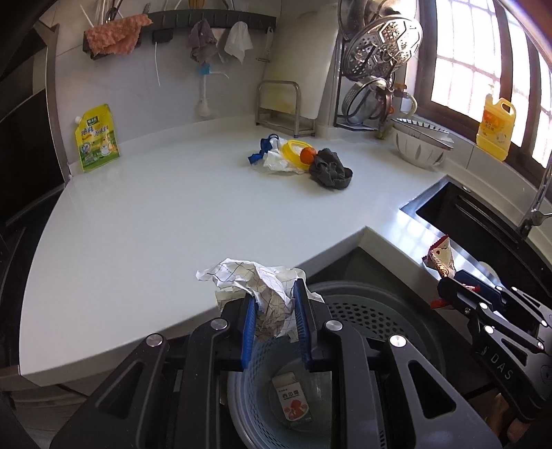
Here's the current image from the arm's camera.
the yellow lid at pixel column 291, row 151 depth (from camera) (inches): 14.3
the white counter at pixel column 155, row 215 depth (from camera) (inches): 10.1
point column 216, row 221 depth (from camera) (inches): 9.9
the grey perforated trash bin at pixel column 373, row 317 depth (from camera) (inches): 11.0
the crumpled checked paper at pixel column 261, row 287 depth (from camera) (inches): 4.0
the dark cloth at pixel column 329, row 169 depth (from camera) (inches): 12.2
